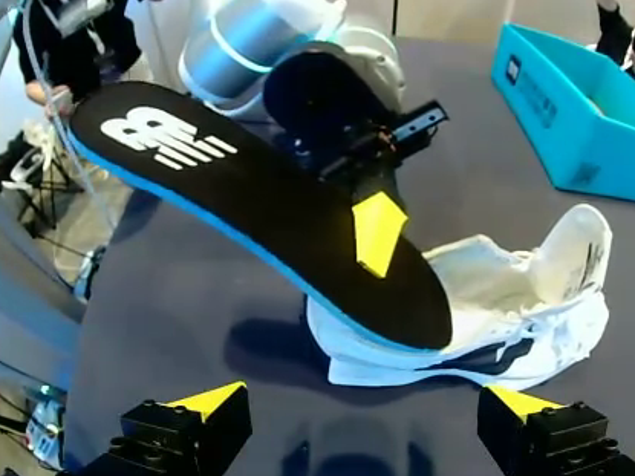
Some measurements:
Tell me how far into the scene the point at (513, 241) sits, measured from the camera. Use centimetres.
32.8 centimetres
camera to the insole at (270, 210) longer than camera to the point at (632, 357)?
no
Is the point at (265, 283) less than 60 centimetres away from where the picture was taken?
yes
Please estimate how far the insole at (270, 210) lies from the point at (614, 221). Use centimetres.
49.7 centimetres
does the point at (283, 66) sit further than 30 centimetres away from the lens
no
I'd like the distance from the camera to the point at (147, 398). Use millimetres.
269 millimetres
